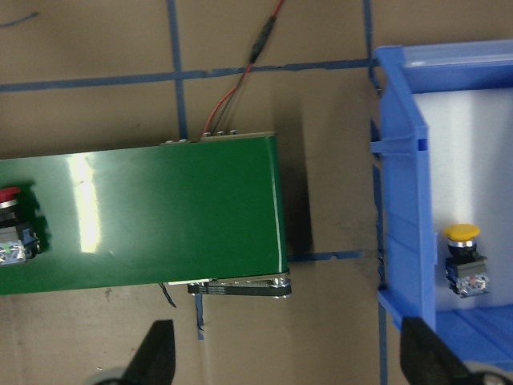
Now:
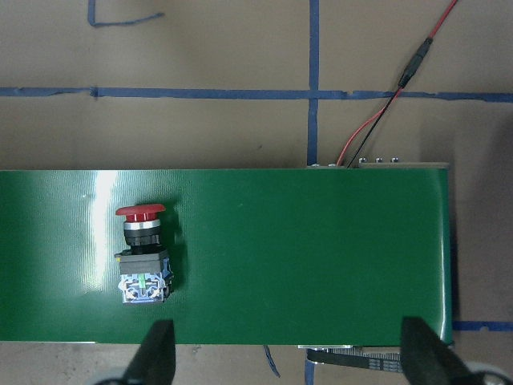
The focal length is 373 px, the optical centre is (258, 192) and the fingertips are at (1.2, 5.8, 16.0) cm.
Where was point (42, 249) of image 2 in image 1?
out of view
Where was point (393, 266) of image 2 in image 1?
[236, 218]
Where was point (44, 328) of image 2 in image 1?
out of view
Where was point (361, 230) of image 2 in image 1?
[207, 192]
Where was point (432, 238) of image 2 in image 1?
[266, 193]
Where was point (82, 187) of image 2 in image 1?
out of view
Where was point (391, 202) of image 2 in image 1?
[230, 167]
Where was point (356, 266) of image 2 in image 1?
[206, 220]
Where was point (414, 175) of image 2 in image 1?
[247, 144]
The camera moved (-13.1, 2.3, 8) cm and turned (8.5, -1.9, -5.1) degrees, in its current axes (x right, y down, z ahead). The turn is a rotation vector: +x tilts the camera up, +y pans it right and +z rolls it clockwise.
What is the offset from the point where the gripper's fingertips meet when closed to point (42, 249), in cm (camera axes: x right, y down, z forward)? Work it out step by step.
In image 1: out of view, so can't triangulate
Estimated depth: about 32.7 cm
Right of the camera = (x - centre x) * depth / focal length = (42 - 258) * 32.7 / 373 = -18.9 cm
Down from the camera = (y - centre y) * depth / focal length = (249 - 192) * 32.7 / 373 = 5.0 cm
Offset = (right, down, depth) - fingertips = (-18.9, 5.0, 32.7) - (1.2, 5.8, 16.0) = (-20.1, -0.8, 16.7) cm
Would closing now pinch that exact spot? no
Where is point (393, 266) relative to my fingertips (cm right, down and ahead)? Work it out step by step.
In image 1: (236, 218)
Lens distortion: small
Without the rotation = (236, 218) rotated by (-8.5, 1.9, 5.1) degrees = (243, 273)
Disparity in x = 243 - 393 = -150 px
Pixels from centre = 243 - 258 = -15 px
Depth = (focal length * move right - pixels from centre * move ahead) / disparity = (373 * (-13.1) - (-15) * 8) / (-150) = (-4886.3 - (-120)) / (-150) = -4766.3 / (-150) = 31.8 cm
Right of the camera = (x - centre x) * depth / focal length = (393 - 258) * 31.8 / 373 = 11.5 cm
Down from the camera = (y - centre y) * depth / focal length = (266 - 192) * 31.8 / 373 = 6.3 cm
Offset = (right, down, depth) - fingertips = (11.5, 6.3, 31.8) - (1.2, 5.8, 16.0) = (10.3, 0.5, 15.8) cm
Would closing now pinch that exact spot? no
